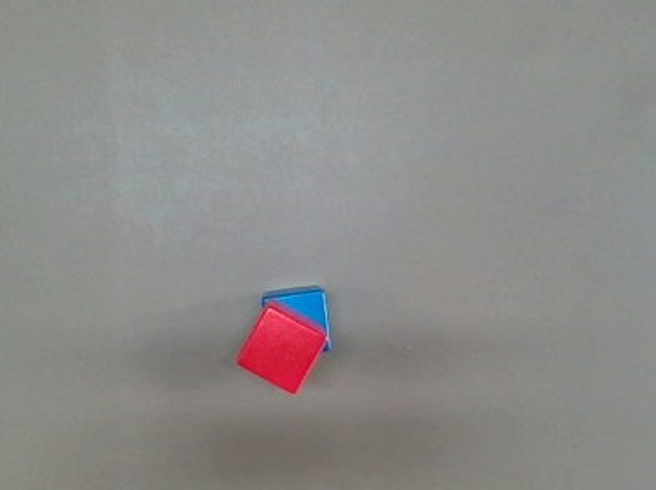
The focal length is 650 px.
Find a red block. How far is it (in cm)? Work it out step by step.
Pixel: (286, 344)
Endpoints: (252, 330), (315, 364)
Size in pixels = √((315 - 252)² + (364 - 330)²) = 72 px
True size ≈ 5.1 cm
Depth = focal length × true size / size in pixels = 650 × 5.1 / 72 = 46.0 cm
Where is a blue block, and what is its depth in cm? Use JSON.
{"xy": [307, 302], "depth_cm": 50.6}
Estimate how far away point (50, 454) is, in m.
0.570
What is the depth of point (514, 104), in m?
0.536
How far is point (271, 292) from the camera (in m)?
0.554
